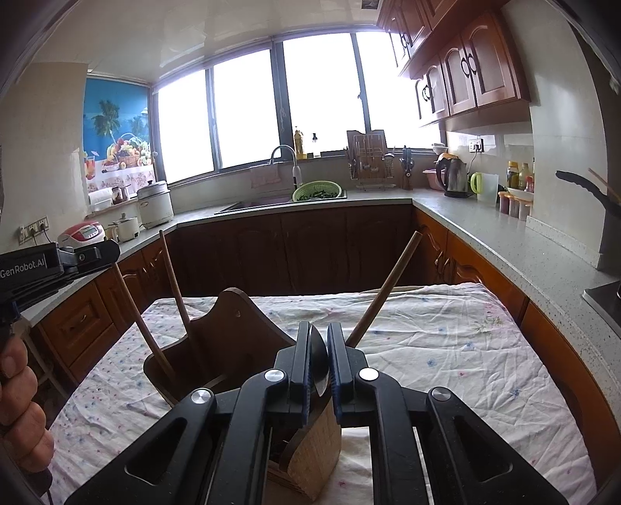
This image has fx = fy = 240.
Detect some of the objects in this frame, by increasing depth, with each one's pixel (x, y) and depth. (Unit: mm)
wooden chopstick: [158, 355]; 156 mm
brown wooden utensil holder: [237, 342]; 160 mm
wooden chopstick: [199, 356]; 182 mm
spice jar: [514, 202]; 682 mm
spice jar: [504, 201]; 743 mm
electric kettle: [451, 174]; 1096 mm
white rice cooker: [127, 229]; 1104 mm
white rice cooker: [155, 204]; 1340 mm
green plastic basket: [307, 189]; 1509 mm

